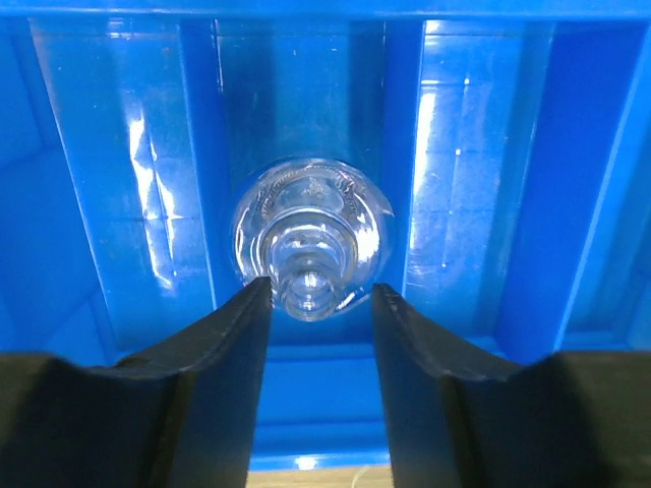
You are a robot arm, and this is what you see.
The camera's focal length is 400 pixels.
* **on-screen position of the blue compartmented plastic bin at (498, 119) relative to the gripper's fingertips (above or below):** above
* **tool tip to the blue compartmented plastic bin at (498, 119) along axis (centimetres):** 10.1
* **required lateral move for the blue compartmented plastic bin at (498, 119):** right
